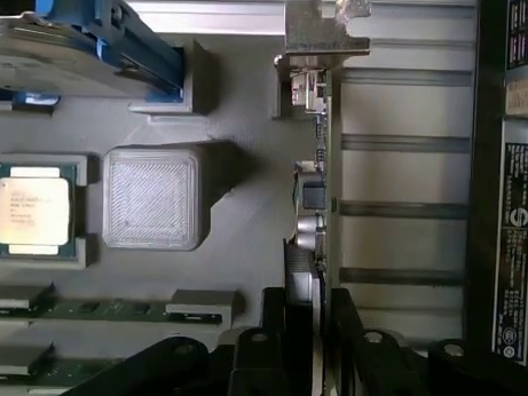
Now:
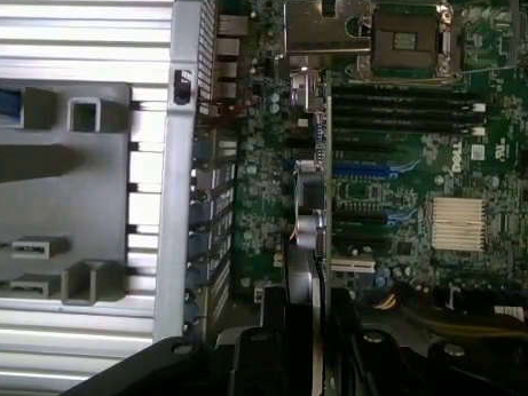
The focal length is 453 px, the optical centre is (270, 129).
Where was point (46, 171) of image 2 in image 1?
[225, 185]
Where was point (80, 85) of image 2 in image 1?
[256, 41]
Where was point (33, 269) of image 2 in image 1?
hidden
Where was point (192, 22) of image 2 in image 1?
out of view
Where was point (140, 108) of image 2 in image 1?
[354, 79]
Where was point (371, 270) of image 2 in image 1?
out of view
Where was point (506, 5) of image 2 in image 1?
out of view
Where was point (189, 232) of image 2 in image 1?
out of view
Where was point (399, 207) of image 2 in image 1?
out of view
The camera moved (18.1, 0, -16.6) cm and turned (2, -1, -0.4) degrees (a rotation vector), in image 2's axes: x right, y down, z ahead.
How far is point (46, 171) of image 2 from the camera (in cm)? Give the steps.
Match in image 1: (225, 185)
Lens distortion: small
Corrected for the turn = (225, 185) rotated by (-2, 1, 0.4) degrees = (232, 201)
Disparity in x = 232 - 46 = 186 px
Pixels from centre = 232 - 270 = -38 px
Depth = (focal length * move right - pixels from centre * move ahead) / disparity = (453 * 18.1 - (-38) * (-16.6)) / 186 = (8199.3 - 630.8) / 186 = 7568.5 / 186 = 40.7 cm
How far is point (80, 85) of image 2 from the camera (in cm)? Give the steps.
Match in image 1: (256, 41)
Lens distortion: small
Corrected for the turn = (256, 41) rotated by (-2, 1, 0.4) degrees = (265, 57)
Disparity in x = 265 - 80 = 185 px
Pixels from centre = 265 - 270 = -5 px
Depth = (focal length * move right - pixels from centre * move ahead) / disparity = (453 * 18.1 - (-5) * (-16.6)) / 185 = (8199.3 - 83) / 185 = 8116.3 / 185 = 43.9 cm
